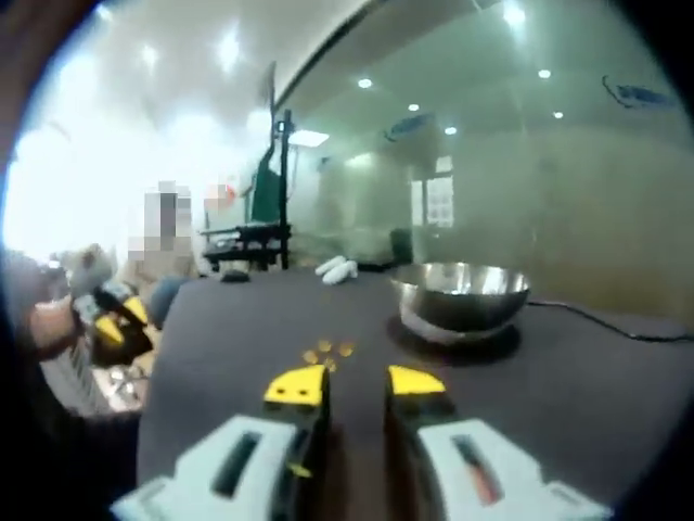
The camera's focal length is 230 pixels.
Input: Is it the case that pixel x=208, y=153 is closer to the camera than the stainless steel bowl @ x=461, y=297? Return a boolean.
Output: False
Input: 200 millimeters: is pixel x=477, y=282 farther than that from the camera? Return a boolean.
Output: True
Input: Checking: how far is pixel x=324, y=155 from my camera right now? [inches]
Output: 47.1 inches.
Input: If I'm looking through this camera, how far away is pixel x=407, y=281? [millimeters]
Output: 333 millimeters.
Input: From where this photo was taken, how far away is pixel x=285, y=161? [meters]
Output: 0.927 meters.
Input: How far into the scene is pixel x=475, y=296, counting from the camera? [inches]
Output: 7.6 inches.
